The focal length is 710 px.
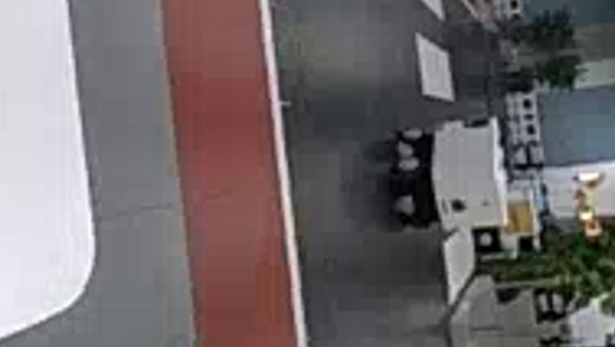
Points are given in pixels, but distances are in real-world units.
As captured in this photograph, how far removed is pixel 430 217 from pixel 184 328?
10.607 feet

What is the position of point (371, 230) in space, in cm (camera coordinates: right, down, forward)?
(35.5, 32.3, 425.7)

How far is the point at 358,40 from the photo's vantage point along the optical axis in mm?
4462

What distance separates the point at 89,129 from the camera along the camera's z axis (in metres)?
1.710

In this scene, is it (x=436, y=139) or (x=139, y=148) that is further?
(x=436, y=139)

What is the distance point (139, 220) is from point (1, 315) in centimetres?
157.9

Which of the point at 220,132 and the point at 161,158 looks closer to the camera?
the point at 161,158

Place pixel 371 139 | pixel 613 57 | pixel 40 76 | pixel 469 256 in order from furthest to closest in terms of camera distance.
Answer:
1. pixel 613 57
2. pixel 469 256
3. pixel 371 139
4. pixel 40 76

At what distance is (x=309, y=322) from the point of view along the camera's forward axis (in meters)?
3.095

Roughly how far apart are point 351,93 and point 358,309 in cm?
121.0

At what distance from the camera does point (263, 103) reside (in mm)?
2834

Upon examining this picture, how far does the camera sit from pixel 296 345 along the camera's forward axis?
115.18 inches

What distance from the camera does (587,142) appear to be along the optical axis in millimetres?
13933

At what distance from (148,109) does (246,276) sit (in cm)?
80.6

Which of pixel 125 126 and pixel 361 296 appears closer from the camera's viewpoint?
pixel 125 126

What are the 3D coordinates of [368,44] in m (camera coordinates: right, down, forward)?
(0.383, -0.846, 4.640)

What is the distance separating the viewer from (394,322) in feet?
14.860

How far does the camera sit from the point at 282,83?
121.36 inches

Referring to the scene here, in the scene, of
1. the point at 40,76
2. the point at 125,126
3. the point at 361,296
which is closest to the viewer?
the point at 40,76

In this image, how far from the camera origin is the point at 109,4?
1836 millimetres

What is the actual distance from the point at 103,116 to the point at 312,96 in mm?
1761

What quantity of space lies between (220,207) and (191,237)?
22.8 centimetres

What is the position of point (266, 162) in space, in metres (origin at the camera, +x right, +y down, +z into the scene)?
(-0.167, -0.049, 2.802)
